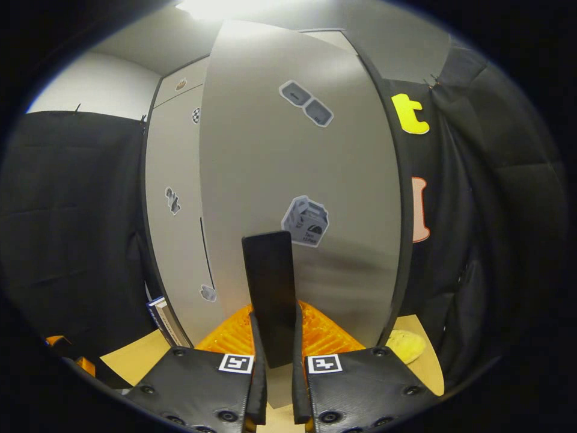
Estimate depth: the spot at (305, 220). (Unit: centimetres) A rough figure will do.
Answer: Maybe 15 cm.
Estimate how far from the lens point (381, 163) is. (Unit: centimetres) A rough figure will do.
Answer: Roughly 14 cm from the viewpoint.
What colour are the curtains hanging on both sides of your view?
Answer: Black
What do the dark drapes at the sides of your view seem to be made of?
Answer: They seem to be made of fabric.
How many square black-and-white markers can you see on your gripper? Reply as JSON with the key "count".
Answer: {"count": 2}
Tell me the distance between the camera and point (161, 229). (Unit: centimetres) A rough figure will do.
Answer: 18 cm.
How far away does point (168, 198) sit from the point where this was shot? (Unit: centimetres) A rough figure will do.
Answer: I'd estimate 18 cm.
